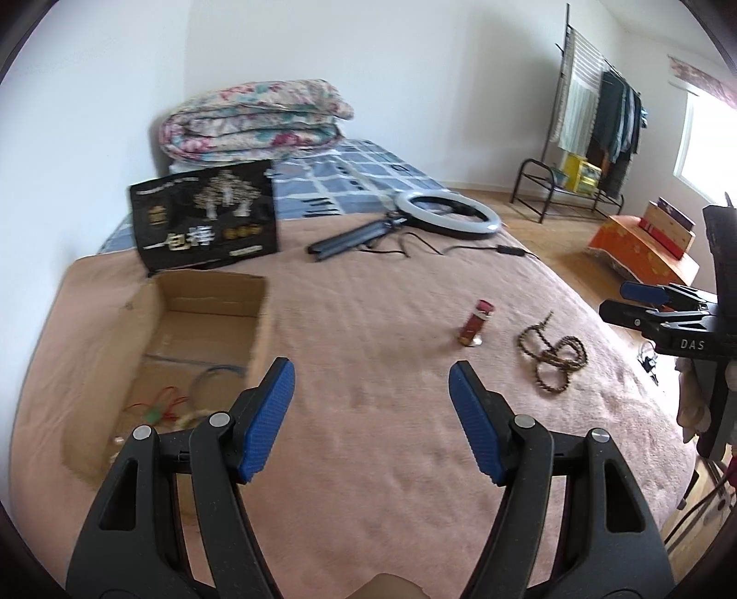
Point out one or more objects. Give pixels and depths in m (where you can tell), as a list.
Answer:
- black printed bag (207,214): 0.357 m
- open cardboard box (207,295): 0.304 m
- clothes rack (594,120)
- brown bead necklace (552,357)
- ring light (449,214)

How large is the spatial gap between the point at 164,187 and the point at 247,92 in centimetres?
72.2

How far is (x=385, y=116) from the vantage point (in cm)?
141.9

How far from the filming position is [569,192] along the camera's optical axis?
160.5 cm

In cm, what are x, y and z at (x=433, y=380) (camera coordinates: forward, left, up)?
(28.4, -6.7, -9.4)

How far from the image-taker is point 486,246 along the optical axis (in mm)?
534

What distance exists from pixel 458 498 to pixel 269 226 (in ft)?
1.381

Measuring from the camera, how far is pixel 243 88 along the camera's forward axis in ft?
2.477

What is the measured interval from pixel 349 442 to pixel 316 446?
1.13 inches

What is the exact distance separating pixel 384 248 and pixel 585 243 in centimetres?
177.6

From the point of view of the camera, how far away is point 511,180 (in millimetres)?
1960

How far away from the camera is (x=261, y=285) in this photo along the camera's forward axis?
29.5 cm

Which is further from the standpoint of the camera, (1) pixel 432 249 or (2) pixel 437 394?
(1) pixel 432 249

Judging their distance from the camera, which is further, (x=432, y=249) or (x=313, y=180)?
(x=313, y=180)

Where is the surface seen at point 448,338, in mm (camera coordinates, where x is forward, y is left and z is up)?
(331, -95, -58)

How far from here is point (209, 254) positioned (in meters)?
0.379

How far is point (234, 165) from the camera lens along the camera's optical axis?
0.343 meters

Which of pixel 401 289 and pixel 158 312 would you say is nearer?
pixel 158 312
